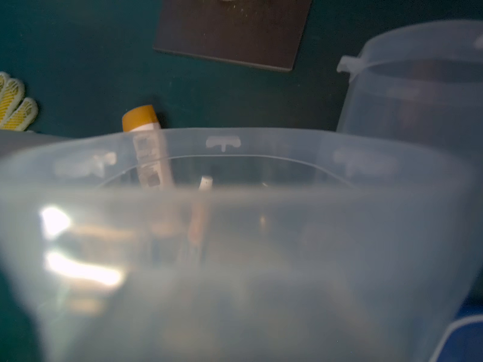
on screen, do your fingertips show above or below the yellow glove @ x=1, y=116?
below

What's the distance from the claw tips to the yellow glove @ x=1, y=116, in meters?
0.418

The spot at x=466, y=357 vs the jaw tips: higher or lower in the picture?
lower

